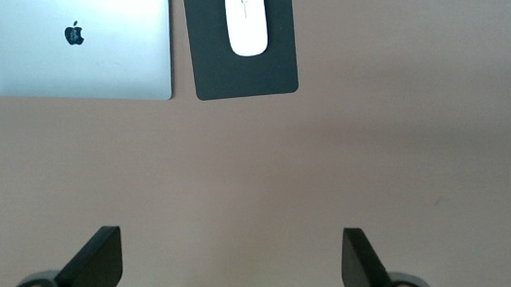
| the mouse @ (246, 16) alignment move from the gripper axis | left: 0.3 centimeters / up: 15.8 centimeters |
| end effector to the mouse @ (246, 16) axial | 41.1 centimeters |
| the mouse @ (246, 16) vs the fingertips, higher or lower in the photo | higher |
